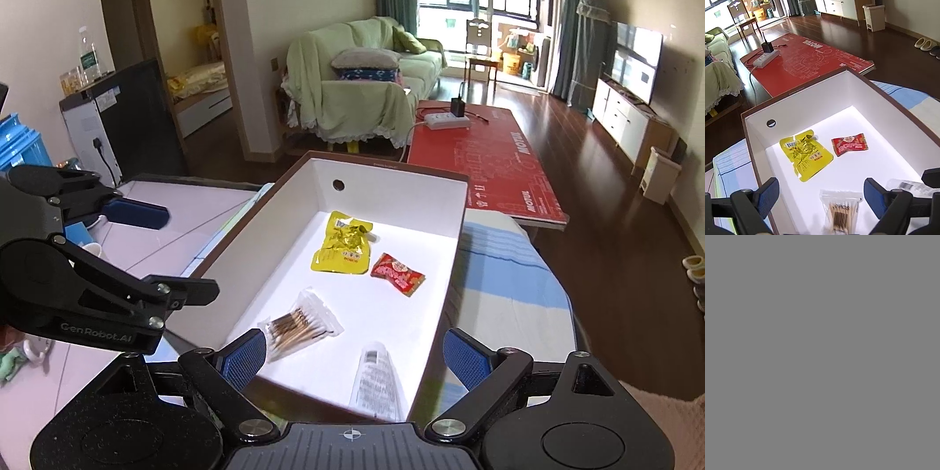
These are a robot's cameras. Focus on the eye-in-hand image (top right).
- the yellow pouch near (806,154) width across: 7.1 centimetres
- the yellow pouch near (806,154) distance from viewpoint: 40.2 centimetres
